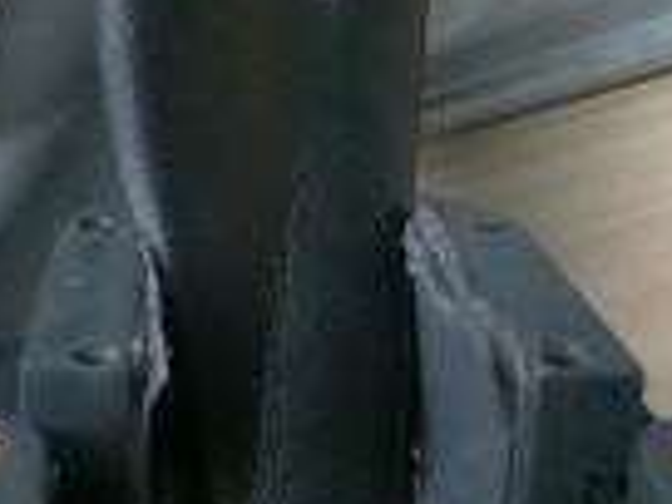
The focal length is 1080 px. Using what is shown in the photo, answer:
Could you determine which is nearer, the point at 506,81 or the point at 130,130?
the point at 130,130

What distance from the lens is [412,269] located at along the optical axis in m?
0.097

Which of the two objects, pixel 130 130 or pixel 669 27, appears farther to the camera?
pixel 669 27

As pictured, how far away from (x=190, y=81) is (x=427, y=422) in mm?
36

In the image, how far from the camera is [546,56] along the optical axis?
23.3 cm

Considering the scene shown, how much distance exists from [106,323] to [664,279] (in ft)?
0.454

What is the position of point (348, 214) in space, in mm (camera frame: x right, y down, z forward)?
(1, -3, 99)

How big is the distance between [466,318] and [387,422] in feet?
0.040

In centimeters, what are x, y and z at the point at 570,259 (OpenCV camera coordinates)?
(4.3, 0.1, 21.0)

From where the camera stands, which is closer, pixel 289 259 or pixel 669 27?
pixel 289 259

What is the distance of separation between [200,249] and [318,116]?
21mm

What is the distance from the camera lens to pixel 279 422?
0.089m

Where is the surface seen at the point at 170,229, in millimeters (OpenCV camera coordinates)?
(-15, -2, 93)

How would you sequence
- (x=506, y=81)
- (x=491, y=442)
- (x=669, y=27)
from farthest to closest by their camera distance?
(x=506, y=81)
(x=669, y=27)
(x=491, y=442)

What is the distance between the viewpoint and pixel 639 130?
216 millimetres

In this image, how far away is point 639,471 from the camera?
0.073 metres

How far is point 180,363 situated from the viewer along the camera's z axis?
89mm

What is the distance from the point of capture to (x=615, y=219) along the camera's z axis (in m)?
0.209

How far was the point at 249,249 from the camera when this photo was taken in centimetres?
9.5

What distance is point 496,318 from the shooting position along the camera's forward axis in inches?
3.23

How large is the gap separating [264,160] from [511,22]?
0.524 ft

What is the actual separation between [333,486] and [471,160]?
0.160m

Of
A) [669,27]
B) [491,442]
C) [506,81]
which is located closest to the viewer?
[491,442]
